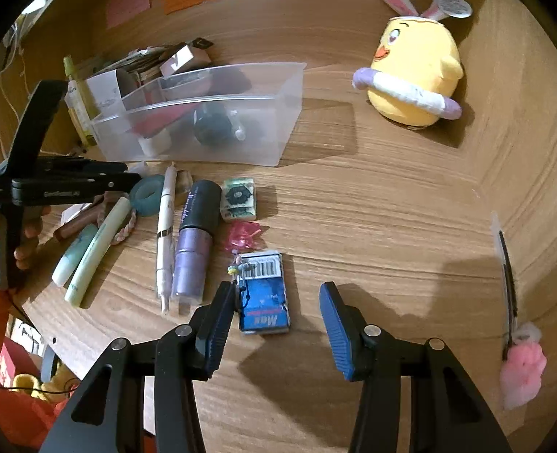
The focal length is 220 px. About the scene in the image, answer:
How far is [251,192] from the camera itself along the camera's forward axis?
0.17 metres

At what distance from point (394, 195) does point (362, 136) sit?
106mm

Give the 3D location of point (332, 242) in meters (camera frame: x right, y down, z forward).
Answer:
(0.038, 0.011, 0.153)

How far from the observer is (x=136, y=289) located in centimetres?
13.4

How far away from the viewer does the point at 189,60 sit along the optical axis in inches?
11.36

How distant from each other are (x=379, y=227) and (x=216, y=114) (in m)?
0.16

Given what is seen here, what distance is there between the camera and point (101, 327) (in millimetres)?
113

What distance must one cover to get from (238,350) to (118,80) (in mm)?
423

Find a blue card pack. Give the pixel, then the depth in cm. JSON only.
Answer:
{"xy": [263, 300], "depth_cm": 11.9}

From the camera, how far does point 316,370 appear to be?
0.328 ft

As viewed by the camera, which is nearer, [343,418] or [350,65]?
[343,418]

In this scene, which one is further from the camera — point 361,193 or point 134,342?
point 361,193

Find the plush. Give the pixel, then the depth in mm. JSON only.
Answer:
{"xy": [418, 72], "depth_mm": 178}

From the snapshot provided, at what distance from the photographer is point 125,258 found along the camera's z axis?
0.15m

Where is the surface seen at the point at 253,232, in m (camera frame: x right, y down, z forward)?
(-0.017, 0.004, 0.158)

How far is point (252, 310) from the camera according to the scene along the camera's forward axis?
0.12m

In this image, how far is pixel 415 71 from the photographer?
0.590 feet

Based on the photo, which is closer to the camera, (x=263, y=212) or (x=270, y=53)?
(x=263, y=212)

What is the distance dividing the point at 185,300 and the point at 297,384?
0.261 feet
